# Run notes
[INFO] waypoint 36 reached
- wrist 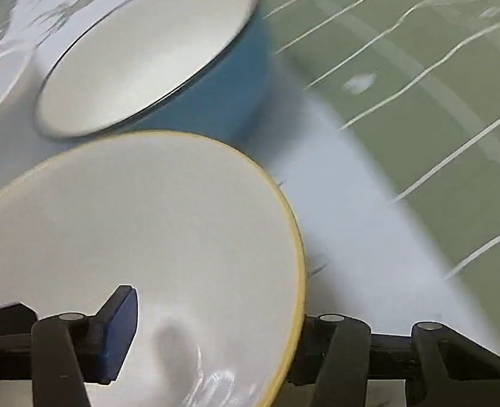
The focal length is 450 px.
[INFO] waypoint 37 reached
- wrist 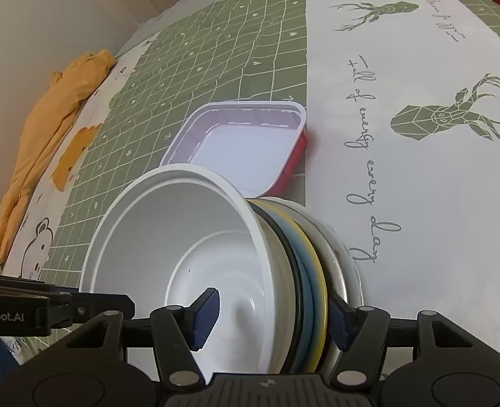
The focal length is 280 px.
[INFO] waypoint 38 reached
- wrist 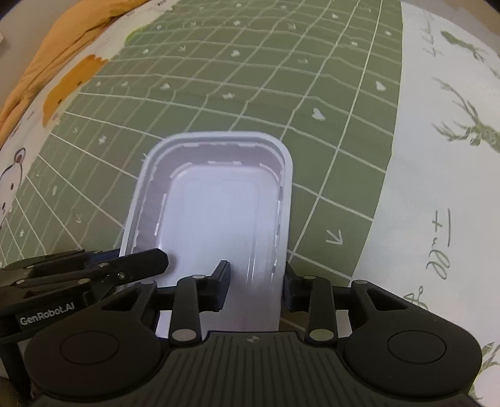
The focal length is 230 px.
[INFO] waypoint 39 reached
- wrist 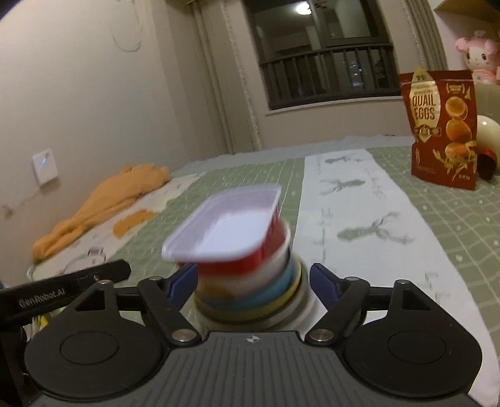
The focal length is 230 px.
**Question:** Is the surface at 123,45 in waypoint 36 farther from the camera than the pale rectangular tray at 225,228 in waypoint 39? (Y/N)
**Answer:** N

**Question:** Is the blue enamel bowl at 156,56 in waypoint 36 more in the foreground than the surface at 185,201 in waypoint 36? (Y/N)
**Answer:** N

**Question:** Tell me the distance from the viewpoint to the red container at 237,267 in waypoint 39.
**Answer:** 22.4cm

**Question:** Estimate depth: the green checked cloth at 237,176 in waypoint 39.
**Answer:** 105.5cm

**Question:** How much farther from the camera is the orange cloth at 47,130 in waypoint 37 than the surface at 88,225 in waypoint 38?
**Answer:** 59.9cm

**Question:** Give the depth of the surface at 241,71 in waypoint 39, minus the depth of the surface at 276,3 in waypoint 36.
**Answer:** 178.4cm

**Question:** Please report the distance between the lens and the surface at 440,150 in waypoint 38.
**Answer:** 18.0cm

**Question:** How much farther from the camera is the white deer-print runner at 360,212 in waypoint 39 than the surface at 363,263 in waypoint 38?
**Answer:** 35.4cm

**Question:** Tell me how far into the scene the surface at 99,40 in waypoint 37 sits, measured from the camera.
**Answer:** 115.3cm

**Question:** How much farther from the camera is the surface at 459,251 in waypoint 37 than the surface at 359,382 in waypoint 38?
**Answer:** 13.1cm

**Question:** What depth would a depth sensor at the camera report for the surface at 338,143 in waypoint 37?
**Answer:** 27.1cm

